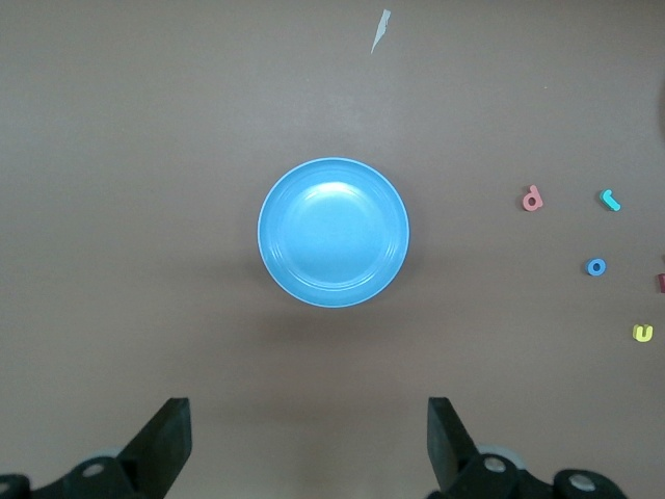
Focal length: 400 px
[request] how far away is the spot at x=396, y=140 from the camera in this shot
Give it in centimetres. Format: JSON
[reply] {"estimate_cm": 53.3}
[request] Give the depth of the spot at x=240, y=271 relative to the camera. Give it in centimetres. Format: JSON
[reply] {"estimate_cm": 56.0}
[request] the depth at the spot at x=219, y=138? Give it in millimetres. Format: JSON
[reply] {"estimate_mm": 528}
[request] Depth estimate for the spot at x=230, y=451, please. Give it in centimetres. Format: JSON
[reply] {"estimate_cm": 60.9}
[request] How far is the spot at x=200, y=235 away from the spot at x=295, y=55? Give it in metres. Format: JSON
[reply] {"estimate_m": 0.267}
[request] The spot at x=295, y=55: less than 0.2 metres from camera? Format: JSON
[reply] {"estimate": false}
